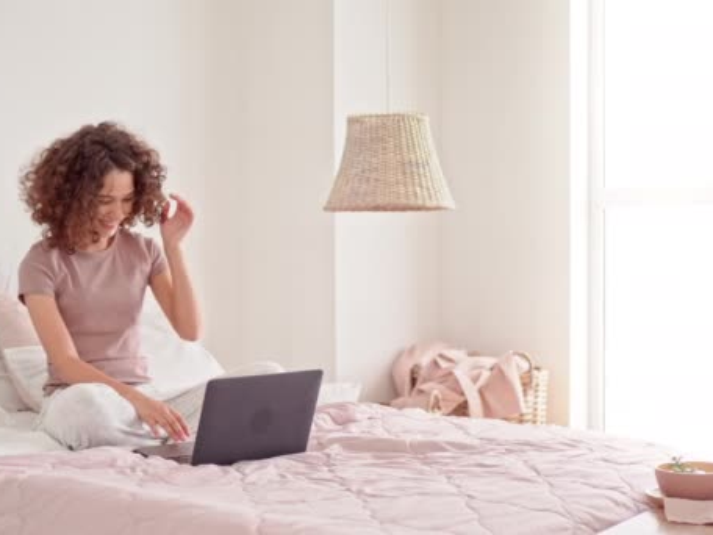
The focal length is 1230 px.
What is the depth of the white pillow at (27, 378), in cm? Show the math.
Edges: (21, 346), (37, 411)
Physical size ≈ 16.7 cm
Size in pixels = sqrt((37 - 21)^2 + (411 - 346)^2) = 67 px
Depth = focal length * physical size / size in pixels = 1230 * 16.7 / 67 = 306.6 cm
